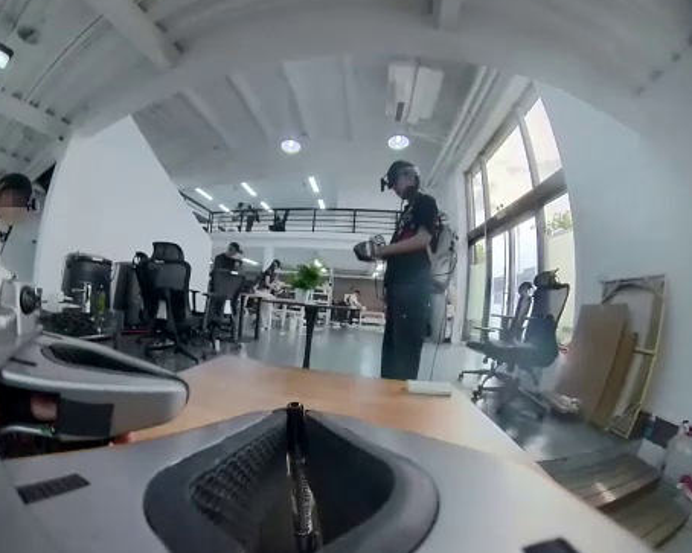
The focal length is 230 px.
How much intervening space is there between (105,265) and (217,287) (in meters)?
1.500

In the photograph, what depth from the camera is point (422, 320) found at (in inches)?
58.75

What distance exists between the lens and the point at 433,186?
6591mm

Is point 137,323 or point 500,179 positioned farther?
point 500,179

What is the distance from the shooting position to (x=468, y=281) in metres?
5.133

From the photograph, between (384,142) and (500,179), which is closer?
(500,179)

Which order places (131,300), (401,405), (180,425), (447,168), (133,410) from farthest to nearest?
(447,168), (131,300), (401,405), (180,425), (133,410)

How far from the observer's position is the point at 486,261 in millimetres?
4460

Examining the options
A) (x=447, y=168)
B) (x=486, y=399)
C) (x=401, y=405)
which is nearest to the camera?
(x=401, y=405)

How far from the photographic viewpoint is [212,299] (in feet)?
7.266

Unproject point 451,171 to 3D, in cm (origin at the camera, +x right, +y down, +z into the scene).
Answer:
(275.1, -268.1, 566.1)

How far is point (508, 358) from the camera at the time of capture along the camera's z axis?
181.1 centimetres

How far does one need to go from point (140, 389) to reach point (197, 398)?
1.935 feet

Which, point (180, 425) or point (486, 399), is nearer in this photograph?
point (180, 425)

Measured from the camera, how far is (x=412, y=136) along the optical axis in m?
5.402

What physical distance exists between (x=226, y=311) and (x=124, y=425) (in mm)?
2734

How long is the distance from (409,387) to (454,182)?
6.004 metres

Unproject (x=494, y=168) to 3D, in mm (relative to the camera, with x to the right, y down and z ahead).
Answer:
(3069, -2209, 4311)

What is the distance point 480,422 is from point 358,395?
391mm

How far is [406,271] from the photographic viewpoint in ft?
5.036

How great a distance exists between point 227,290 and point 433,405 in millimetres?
2439

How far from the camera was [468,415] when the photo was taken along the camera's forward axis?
61.5 cm

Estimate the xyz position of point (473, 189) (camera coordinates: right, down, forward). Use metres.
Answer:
(3.035, -2.057, 5.212)
